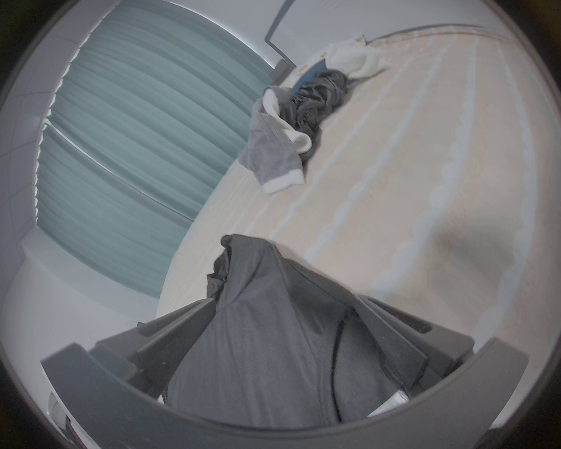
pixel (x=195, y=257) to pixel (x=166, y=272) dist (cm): 180.4
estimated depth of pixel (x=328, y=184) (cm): 19.2
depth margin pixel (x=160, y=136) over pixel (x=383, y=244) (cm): 92.4
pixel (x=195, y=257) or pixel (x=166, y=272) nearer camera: pixel (x=195, y=257)
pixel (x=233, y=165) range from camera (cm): 99.5
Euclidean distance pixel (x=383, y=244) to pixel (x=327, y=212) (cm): 7.5
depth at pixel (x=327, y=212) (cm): 17.1
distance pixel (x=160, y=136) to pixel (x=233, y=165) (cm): 85.4
